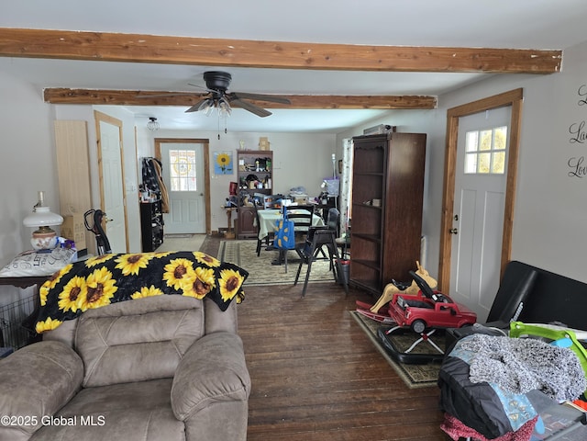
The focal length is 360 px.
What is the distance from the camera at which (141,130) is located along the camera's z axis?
678 cm

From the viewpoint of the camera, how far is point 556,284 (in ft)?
7.94

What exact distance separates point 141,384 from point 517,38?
2.94 meters

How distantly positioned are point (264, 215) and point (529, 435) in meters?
4.76

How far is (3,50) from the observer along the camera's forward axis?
2.08 m

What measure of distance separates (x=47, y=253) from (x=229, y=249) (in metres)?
3.83

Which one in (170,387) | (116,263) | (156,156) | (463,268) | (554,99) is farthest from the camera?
(156,156)

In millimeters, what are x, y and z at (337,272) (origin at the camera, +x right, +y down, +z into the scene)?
(546, 649, 4488)

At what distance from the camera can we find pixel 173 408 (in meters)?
1.46

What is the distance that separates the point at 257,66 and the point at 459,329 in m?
2.20

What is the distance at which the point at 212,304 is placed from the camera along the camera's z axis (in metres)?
2.00

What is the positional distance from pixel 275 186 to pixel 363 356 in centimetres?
558

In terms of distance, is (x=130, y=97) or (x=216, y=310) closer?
(x=216, y=310)

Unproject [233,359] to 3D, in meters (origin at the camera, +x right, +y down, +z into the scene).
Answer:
(-0.27, 0.63, 1.63)

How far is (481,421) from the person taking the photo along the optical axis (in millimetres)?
1465

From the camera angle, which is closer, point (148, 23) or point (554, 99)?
point (148, 23)

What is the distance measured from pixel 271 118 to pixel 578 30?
4134 millimetres

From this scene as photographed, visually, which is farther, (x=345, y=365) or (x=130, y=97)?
(x=130, y=97)

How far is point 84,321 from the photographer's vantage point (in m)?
1.88

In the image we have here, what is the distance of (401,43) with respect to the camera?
2.38 m

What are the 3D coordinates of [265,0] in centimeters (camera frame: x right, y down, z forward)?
(-14, -107, 175)

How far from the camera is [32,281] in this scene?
2551 millimetres

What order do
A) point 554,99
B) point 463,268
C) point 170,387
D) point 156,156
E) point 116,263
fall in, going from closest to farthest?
1. point 170,387
2. point 116,263
3. point 554,99
4. point 463,268
5. point 156,156
